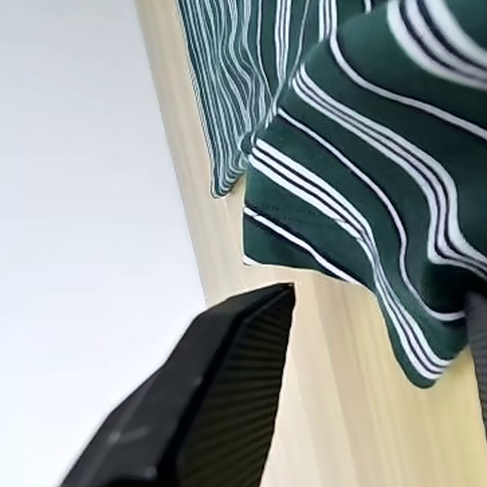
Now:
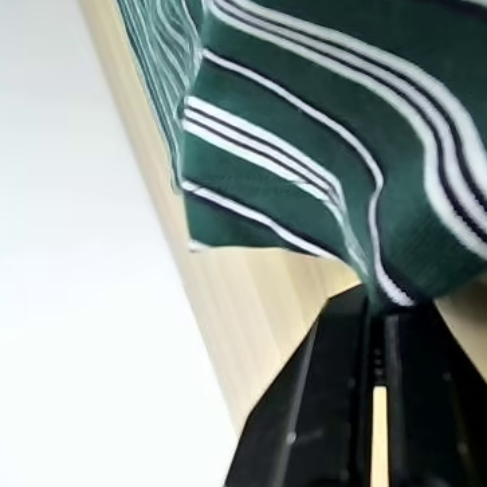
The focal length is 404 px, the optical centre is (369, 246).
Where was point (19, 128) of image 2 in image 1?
[92, 108]
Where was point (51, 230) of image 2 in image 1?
[110, 204]
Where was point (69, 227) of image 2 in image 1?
[126, 203]
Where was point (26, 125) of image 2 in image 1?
[98, 106]
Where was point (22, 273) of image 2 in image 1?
[80, 241]
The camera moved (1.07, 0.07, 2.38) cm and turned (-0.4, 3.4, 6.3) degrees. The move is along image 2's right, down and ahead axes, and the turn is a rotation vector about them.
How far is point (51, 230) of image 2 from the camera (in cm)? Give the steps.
Match in image 1: (110, 204)
Lens distortion: small
Corrected for the turn = (110, 204) rotated by (0.4, -3.4, -6.3) degrees = (71, 231)
Parallax in x = 71 - 51 = 20 px
Pixels from centre = 71 - 369 = -298 px
Depth = (focal length · move right - pixels from centre · move ahead) / parallax = (404 · 1.07 - (-298) · 2.38) / 20 = (432.28 - (-709.24)) / 20 = 1141.52 / 20 = 57.1 cm
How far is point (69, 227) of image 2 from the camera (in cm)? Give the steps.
Match in image 1: (126, 203)
Lens distortion: small
Corrected for the turn = (126, 203) rotated by (0.4, -3.4, -6.3) degrees = (88, 228)
Parallax in x = 88 - 69 = 19 px
Pixels from centre = 88 - 369 = -281 px
Depth = (focal length · move right - pixels from centre · move ahead) / parallax = (404 · 1.07 - (-281) · 2.38) / 19 = (432.28 - (-668.78)) / 19 = 1101.06 / 19 = 58.0 cm
